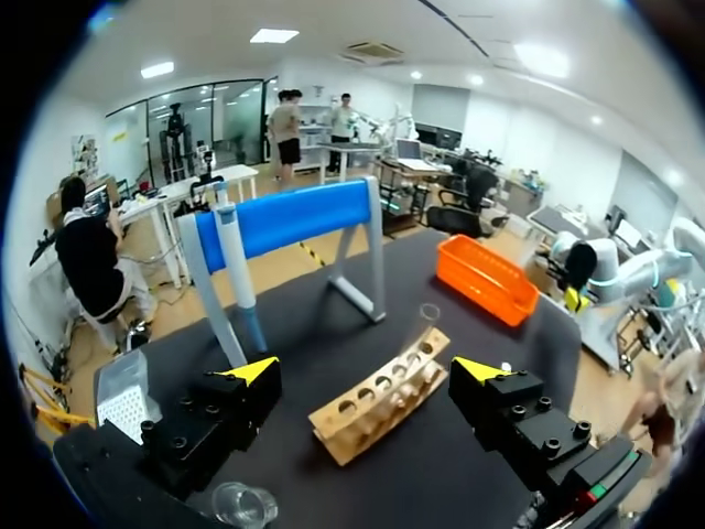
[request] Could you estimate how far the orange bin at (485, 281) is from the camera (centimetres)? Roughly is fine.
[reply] Approximately 51cm
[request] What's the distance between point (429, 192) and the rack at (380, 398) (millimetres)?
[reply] Approximately 2709mm
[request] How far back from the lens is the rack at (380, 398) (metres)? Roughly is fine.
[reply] Approximately 0.27m
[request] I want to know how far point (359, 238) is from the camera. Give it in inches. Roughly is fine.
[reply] Approximately 91in
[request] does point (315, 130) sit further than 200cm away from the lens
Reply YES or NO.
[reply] YES
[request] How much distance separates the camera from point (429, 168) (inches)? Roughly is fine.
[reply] Approximately 82in
